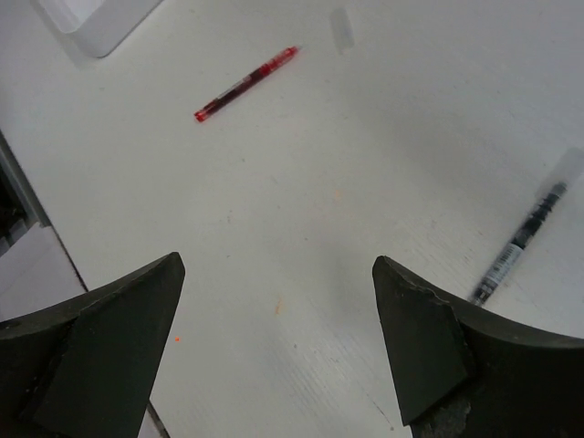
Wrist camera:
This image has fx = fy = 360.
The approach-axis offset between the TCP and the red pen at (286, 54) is 25 centimetres.
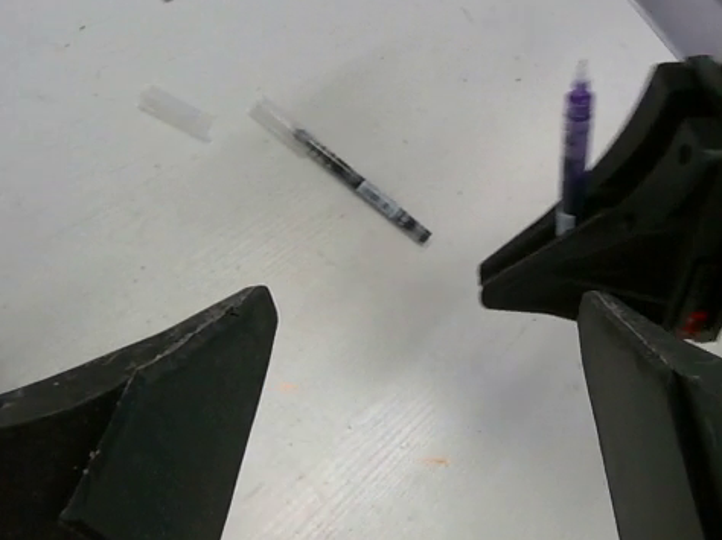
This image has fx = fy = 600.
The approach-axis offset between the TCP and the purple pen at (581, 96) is 8 centimetres.
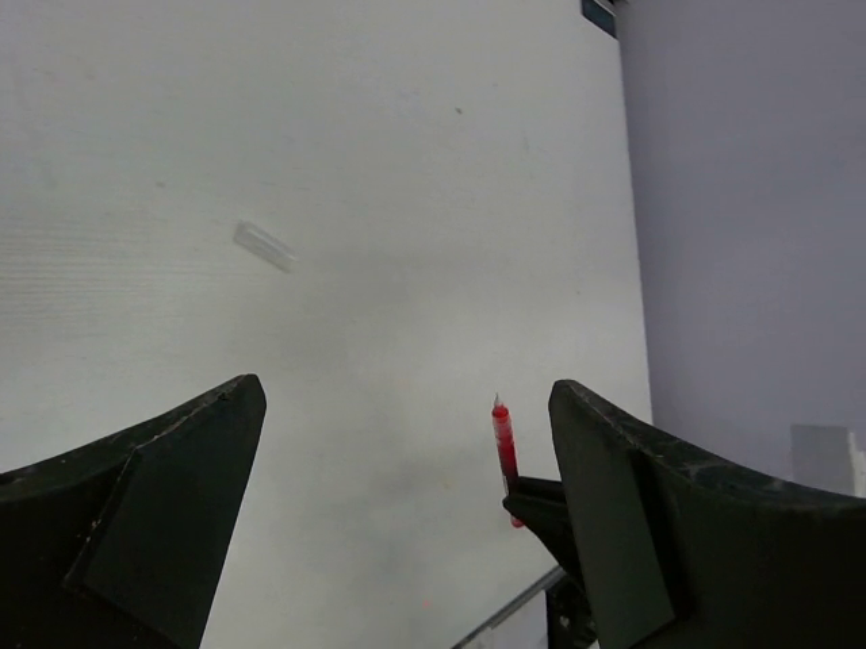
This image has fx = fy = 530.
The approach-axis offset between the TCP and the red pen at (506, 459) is 5 centimetres.
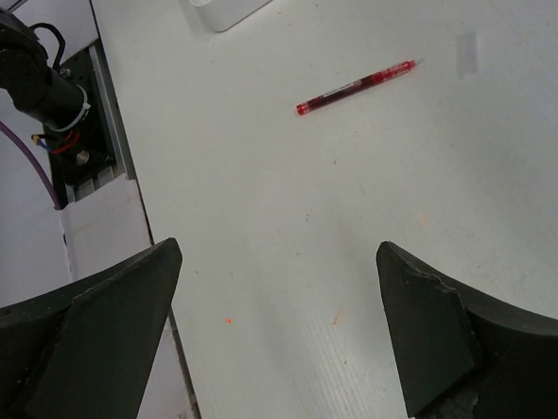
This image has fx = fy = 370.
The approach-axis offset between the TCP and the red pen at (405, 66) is 23 centimetres.
